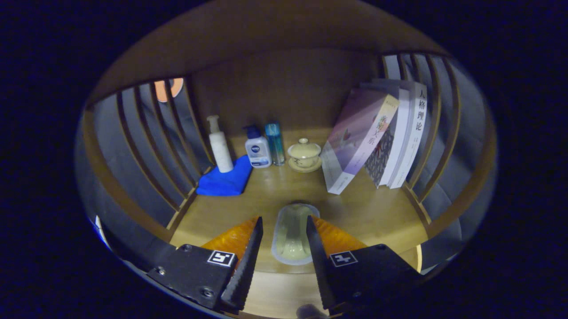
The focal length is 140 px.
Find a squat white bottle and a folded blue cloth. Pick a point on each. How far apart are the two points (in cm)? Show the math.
Squat white bottle: pixel (258, 150), depth ≈ 36.5 cm
Folded blue cloth: pixel (226, 182), depth ≈ 32.5 cm
Offset across the image ≈ 11.7 cm
Depth offset = 36.5 − 32.5 = 4.0 cm
Straight-line distance = √(offset across the image² + depth offset²) = √(11.7² + 4.0²) = 12.4 cm
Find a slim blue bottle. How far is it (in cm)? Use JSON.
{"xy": [275, 141], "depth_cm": 35.8}
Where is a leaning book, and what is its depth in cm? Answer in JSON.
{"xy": [362, 137], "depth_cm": 20.9}
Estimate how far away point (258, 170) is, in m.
0.395
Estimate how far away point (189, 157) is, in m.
0.318
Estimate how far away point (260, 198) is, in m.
0.298
